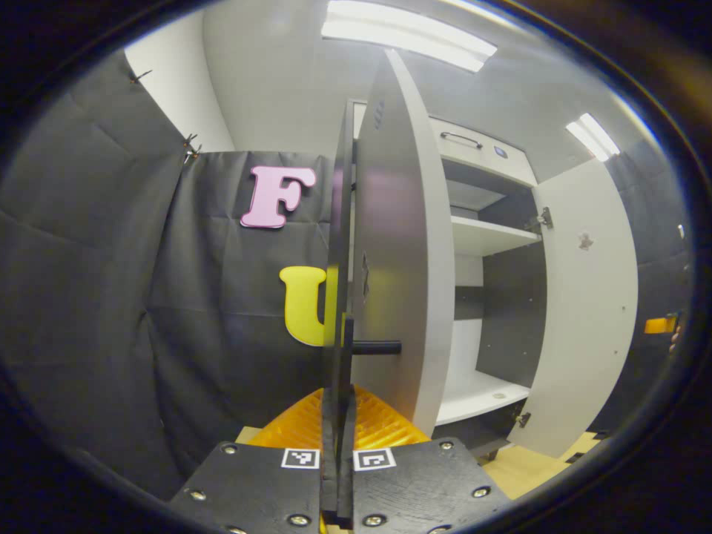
[request] Verify: point (297,140) has smaller depth from the camera than point (148,222).
[reply] No.
[request] Checking: how far is point (199,245) from my camera right now?
[reply] 703 mm.
[request] Tell me which of point (409,406) and point (491,304) sits nearer to the lens.
[reply] Point (409,406).
[request] If you measured from the camera, would point (387,248) or point (236,286) be closer?
[reply] Point (387,248).
[request] How far off is point (491,304) from point (297,140)?
[reply] 2285 mm.
